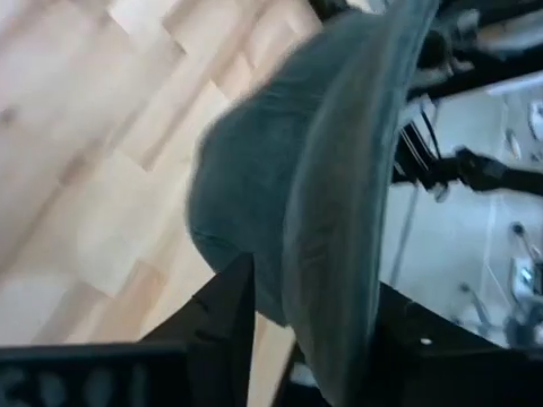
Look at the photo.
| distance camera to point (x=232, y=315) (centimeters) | 6.7 |
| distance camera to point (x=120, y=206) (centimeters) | 37.0 |
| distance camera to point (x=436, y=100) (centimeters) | 72.0 |
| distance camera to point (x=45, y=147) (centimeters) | 32.5 |
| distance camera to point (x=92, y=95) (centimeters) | 35.9 |
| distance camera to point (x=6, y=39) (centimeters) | 31.0 |
